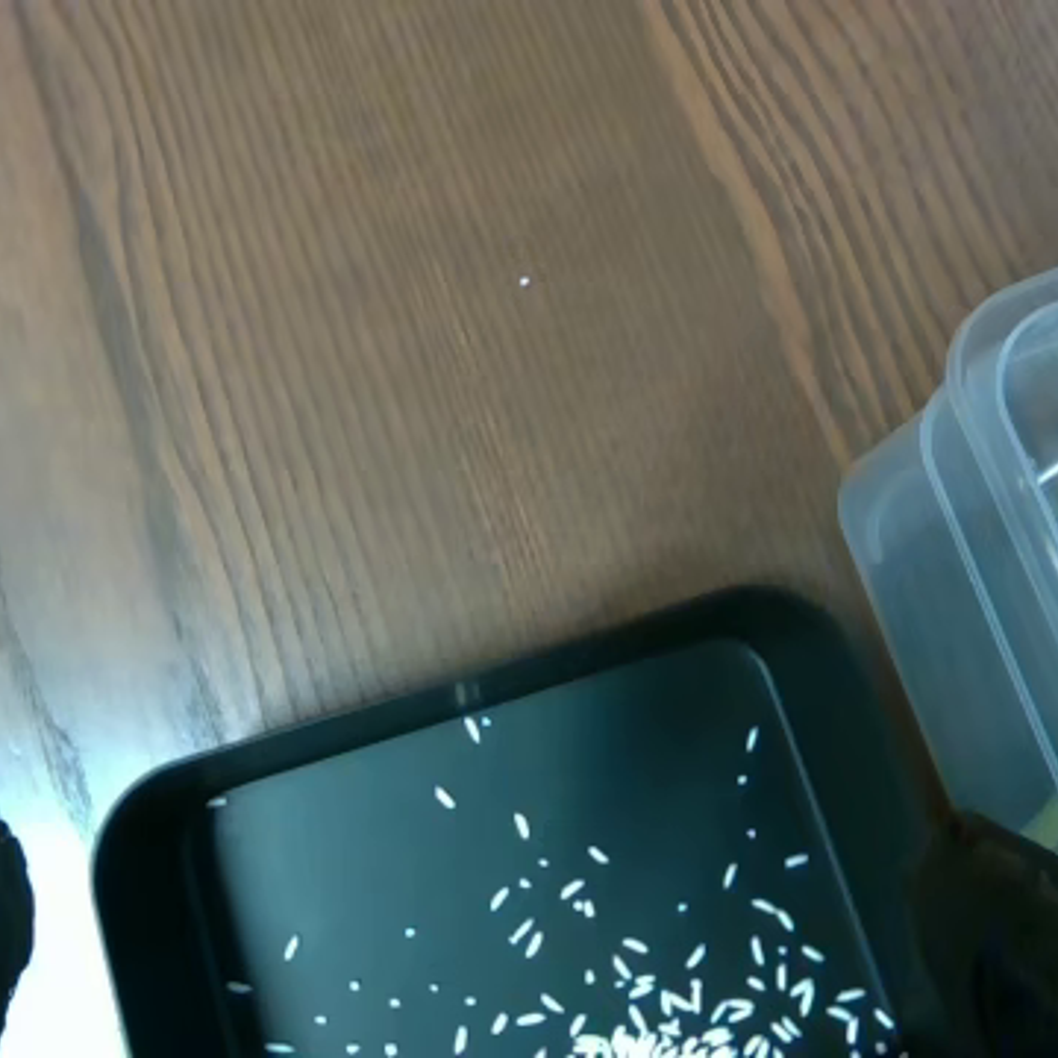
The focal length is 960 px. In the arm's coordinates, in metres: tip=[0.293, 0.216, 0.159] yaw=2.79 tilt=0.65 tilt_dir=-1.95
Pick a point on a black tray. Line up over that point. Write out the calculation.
Black tray: pixel (289, 839)
Spot straight below the gripper: (443, 777)
Offset right in the picture: about -0.041 m
Offset up in the picture: about -0.017 m
Picture right, in the arm's axes = (cos(yaw), sin(yaw)) = (cos(2.79), sin(2.79)) = (-0.939, 0.344)
Picture up, in the arm's axes = (-sin(yaw), cos(yaw)) = (-0.344, -0.939)
Move = offset right * picture right + offset up * picture up = -0.041 * (-0.939, 0.344) + (-0.017) * (-0.344, -0.939) = (0.044, 0.002) m
Goal = tip + move = (0.293, 0.216) + (0.044, 0.002) = (0.337, 0.218) m
Length of the move = sqrt(0.044^2 + 0.002^2) = 0.044 m
Lined up before the move (within 0.02 m)? 0.044 >= 0.02, so no
